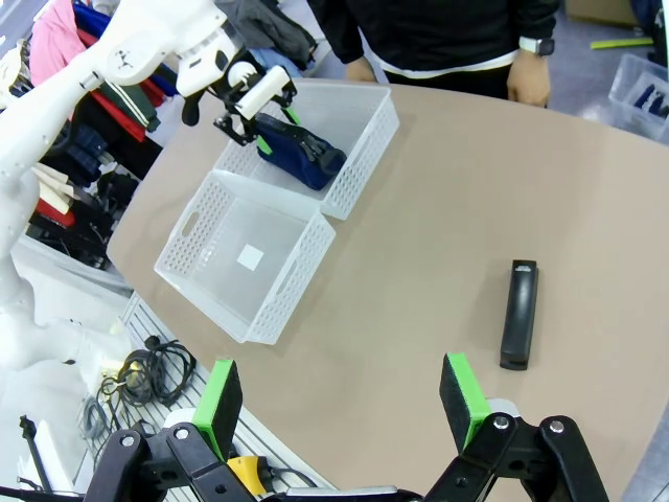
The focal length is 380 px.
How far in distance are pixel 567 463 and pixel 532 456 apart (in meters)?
0.012

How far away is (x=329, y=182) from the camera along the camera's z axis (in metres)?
0.613

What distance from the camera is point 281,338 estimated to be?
54.1 cm

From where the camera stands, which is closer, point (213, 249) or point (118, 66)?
point (118, 66)

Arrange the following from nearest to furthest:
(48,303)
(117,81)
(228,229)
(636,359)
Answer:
(636,359) → (117,81) → (228,229) → (48,303)

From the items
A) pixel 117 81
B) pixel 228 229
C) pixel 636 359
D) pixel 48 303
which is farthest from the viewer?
pixel 48 303

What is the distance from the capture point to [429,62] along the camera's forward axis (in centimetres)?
62.6

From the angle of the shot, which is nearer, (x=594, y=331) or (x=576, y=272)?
(x=594, y=331)

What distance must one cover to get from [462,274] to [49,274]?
78.73 inches

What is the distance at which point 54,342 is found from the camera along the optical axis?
71.0cm

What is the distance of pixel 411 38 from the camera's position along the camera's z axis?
1.943ft

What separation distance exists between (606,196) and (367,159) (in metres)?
0.343

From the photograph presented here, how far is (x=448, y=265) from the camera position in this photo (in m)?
0.463

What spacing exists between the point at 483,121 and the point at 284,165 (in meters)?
0.345

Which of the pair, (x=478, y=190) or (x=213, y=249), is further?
(x=213, y=249)

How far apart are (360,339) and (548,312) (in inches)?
9.33

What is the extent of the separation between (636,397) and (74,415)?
251.7cm

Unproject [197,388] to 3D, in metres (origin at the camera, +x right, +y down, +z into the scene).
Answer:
(-0.304, 0.286, 0.765)

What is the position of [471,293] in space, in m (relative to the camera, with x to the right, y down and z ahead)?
(0.165, 0.042, 0.435)

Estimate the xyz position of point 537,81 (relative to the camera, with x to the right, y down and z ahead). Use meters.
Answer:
(0.366, -0.320, 0.564)

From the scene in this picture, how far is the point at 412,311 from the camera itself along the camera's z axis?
46.4 centimetres

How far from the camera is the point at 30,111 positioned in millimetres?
404

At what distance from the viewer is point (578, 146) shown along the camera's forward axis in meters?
0.427
